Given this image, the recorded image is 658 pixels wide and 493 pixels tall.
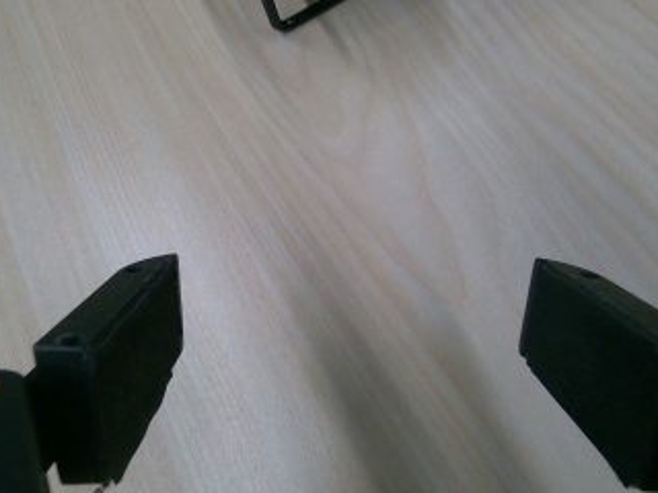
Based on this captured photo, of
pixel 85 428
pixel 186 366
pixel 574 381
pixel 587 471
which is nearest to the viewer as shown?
pixel 85 428

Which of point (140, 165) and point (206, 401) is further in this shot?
point (140, 165)

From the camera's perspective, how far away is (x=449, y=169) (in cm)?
15.3

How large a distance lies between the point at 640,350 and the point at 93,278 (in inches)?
6.39

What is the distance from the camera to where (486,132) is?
155 millimetres

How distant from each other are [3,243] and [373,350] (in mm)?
149

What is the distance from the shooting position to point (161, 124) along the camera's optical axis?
17.2 cm

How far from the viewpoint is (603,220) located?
5.63 inches

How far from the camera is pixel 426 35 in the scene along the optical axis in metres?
0.17

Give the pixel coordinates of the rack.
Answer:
(295, 15)

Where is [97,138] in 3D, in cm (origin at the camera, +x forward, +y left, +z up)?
(17.5, 9.3, 4.3)

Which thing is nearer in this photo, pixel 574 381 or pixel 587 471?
pixel 574 381

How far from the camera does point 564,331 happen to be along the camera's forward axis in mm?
81

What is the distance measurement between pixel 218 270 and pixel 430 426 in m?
0.09

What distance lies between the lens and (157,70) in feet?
0.59

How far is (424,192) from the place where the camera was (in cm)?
15.2

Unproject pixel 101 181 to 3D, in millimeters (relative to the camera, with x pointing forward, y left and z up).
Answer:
(170, 89, 25)

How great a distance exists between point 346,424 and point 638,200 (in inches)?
4.51
